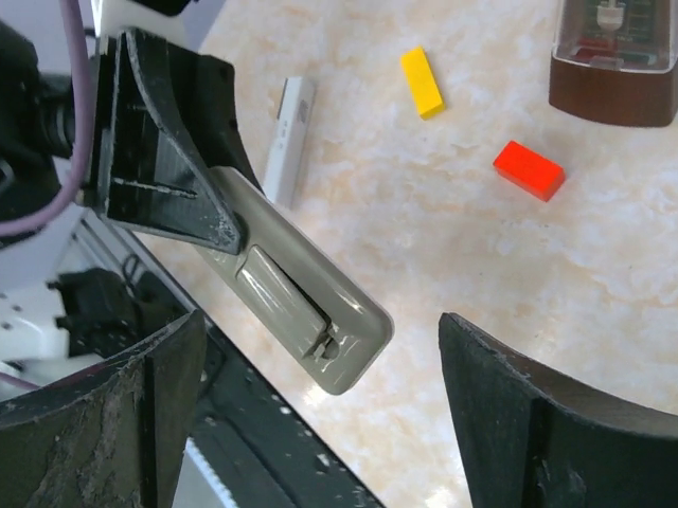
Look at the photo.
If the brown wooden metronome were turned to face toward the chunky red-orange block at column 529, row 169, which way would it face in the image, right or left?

left

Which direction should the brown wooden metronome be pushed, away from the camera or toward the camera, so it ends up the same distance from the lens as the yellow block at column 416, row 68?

away from the camera

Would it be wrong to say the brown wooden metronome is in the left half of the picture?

yes

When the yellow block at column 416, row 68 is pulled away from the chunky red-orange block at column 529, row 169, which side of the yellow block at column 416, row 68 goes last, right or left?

right

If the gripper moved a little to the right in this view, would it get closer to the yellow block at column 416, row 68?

yes

